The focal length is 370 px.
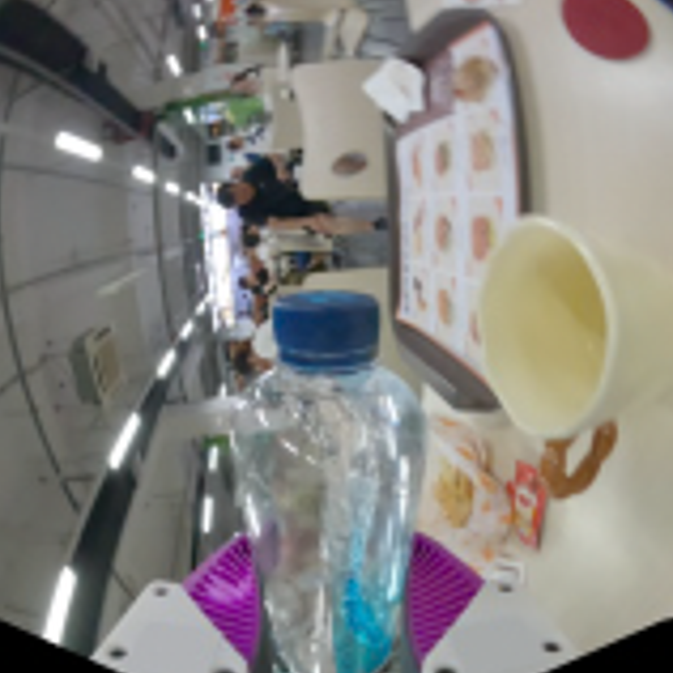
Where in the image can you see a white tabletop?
[538, 44]

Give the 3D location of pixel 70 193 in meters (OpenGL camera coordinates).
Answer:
(-3.448, 2.046, -3.657)

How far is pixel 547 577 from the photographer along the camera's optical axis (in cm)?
23.4

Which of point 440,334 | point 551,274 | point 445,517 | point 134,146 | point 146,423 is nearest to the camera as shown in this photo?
point 551,274

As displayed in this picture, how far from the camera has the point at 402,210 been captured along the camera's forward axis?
491 millimetres

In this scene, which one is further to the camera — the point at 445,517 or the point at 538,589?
the point at 445,517

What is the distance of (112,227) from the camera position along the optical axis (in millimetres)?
4980

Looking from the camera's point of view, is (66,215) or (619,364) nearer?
(619,364)

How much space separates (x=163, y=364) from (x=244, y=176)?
13.975ft

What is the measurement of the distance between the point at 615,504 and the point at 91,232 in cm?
581.3

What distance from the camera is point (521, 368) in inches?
6.80

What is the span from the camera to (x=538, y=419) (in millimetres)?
146

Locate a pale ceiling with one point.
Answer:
(27, 257)

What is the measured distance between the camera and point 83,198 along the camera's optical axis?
13.116ft

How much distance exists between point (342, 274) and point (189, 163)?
7.759 meters

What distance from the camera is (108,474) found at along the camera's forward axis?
125.05 inches

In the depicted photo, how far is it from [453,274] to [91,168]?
5769 millimetres

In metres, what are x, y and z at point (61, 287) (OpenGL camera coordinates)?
(-3.356, 0.745, -3.626)

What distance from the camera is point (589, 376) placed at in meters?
0.167
